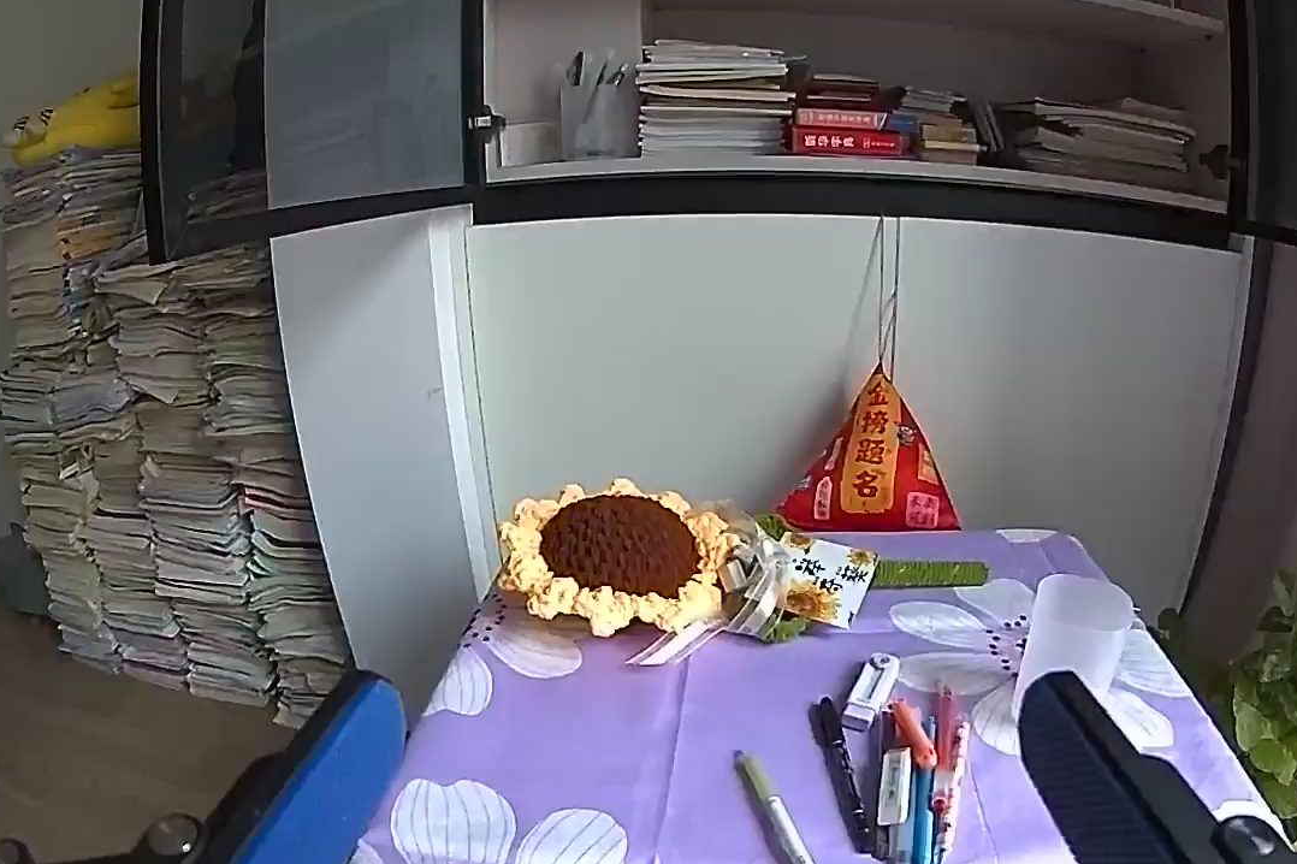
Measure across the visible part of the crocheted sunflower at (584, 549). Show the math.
True size ≈ 19.3 cm
Endpoints: (500, 529), (717, 583)
Size in pixels = √((717 - 500)² + (583 - 529)²) = 224 px
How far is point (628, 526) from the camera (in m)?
0.598
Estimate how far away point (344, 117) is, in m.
0.696
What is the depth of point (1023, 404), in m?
0.908
